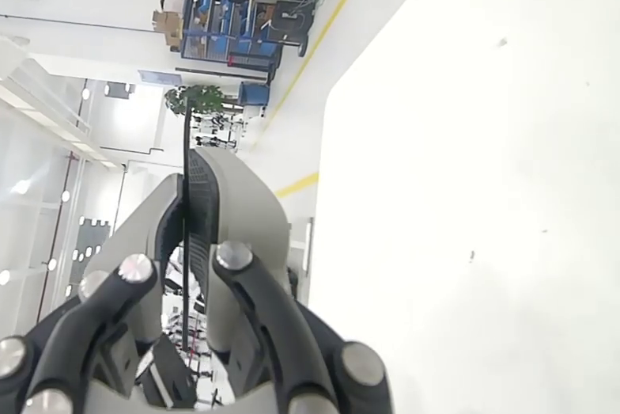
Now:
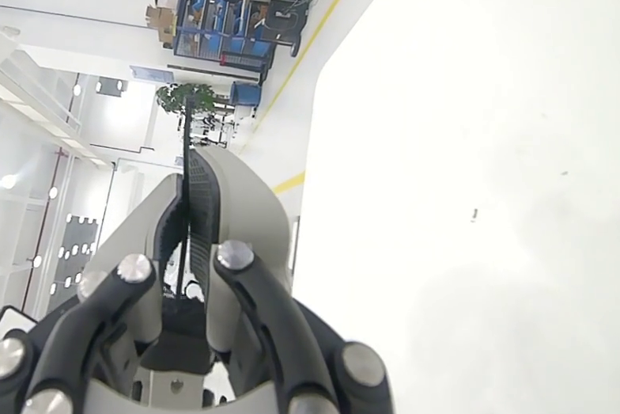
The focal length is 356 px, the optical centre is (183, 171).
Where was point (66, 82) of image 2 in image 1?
[74, 87]
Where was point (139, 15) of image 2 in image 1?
[146, 20]
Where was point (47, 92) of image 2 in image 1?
[56, 97]
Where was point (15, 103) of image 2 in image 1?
[26, 110]
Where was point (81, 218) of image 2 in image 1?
[93, 221]
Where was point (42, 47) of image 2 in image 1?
[51, 55]
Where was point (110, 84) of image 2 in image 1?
[118, 87]
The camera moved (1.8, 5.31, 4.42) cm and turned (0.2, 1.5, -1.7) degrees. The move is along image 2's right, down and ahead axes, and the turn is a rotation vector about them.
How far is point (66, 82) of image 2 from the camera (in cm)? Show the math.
Same point in image 1: (74, 87)
Lens distortion: small
Without the rotation = (74, 87) rotated by (-0.2, -1.5, 1.7) degrees = (66, 84)
Shift in y = 84 - 82 = 2 px, too small to triangulate
Depth by eye ≈ 874.6 cm
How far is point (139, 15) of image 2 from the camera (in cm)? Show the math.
Same point in image 1: (146, 20)
Lens distortion: small
Without the rotation = (146, 20) rotated by (-0.2, -1.5, 1.7) degrees = (141, 20)
Shift in y = 20 - 15 = 5 px, too small to triangulate
Depth by eye ≈ 590.9 cm
